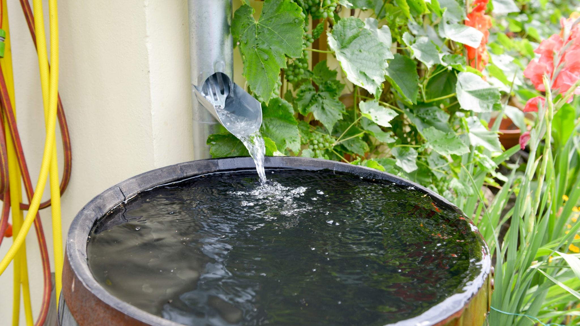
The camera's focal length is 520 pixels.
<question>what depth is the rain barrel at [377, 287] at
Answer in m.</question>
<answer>around 0.678 m</answer>
